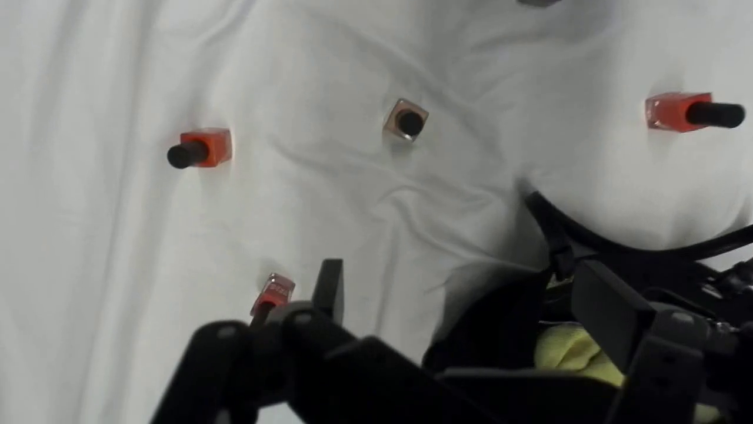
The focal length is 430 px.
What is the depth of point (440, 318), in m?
0.429
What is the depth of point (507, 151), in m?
0.385
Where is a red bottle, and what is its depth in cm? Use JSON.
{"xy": [680, 112], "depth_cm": 34.6}
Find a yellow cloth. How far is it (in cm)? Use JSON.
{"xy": [568, 352], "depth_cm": 39.6}
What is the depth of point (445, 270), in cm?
41.4
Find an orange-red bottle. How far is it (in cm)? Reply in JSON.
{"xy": [202, 151], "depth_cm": 33.1}
